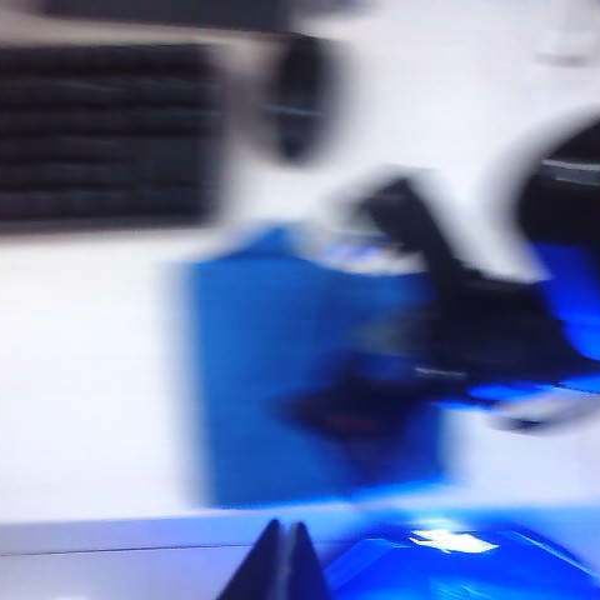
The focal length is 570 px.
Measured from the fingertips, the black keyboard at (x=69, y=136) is 39 cm away.
